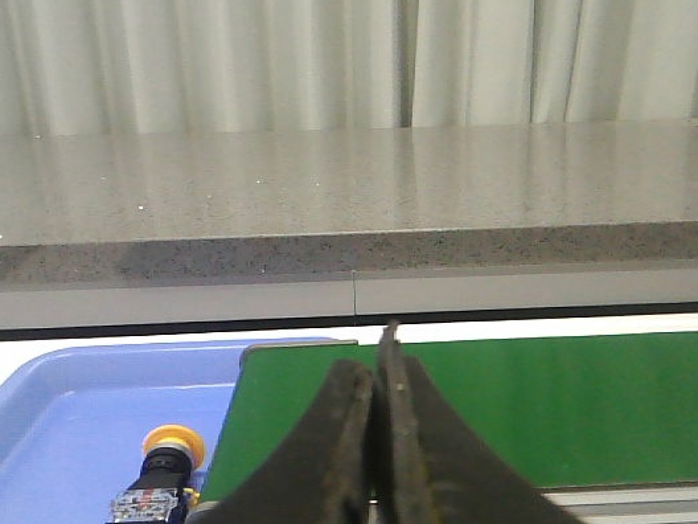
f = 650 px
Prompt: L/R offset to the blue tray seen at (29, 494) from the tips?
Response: 20.8 centimeters to the left

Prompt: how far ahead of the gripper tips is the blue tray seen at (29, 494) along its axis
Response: 23.3 centimeters

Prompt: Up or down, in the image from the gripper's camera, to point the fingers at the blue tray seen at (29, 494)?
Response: down

